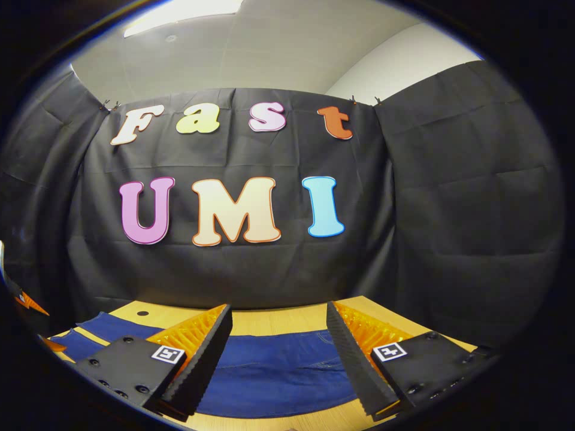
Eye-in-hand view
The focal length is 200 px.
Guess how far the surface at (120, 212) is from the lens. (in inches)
Maybe 25.0 in.

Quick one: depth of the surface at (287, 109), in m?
0.945 m.

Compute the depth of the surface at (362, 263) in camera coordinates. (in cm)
It's about 85.6 cm away.

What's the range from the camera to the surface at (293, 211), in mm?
That's 806 mm.

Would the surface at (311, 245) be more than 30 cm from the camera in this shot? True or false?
True.

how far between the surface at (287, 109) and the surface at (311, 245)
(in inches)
Close to 33.6 in.

